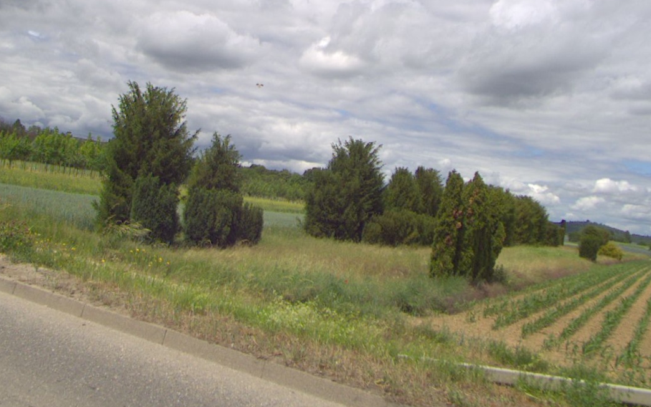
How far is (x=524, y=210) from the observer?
7281cm

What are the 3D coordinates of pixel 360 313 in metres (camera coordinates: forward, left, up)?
(12.74, -0.67, -2.13)

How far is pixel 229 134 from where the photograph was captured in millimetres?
23980

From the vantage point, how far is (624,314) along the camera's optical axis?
2313 centimetres

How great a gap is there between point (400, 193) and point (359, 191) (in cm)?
750

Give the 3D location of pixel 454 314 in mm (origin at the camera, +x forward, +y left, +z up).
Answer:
(18525, -3680, -3066)

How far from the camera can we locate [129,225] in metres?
20.1

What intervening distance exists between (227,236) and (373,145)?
15.9 meters

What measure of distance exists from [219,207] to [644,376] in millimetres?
12677

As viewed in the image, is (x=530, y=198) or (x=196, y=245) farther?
(x=530, y=198)

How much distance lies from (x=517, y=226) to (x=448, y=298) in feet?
189

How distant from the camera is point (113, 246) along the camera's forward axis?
16.5 m

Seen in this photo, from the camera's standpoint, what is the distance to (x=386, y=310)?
15.3m

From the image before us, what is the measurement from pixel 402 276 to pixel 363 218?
12.0 metres

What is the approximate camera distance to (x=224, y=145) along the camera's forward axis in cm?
2397

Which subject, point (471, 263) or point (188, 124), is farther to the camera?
point (471, 263)

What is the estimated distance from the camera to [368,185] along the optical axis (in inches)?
1374

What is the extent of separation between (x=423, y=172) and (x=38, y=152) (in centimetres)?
5184

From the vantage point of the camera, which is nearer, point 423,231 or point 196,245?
point 196,245

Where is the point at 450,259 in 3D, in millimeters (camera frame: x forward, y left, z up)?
(22488, -4334, -1897)

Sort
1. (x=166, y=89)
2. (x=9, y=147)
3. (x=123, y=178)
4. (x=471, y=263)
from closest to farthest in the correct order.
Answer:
(x=123, y=178) → (x=166, y=89) → (x=471, y=263) → (x=9, y=147)

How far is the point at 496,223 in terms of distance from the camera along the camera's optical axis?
1069 inches

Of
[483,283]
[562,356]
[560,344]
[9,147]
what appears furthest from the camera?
[9,147]
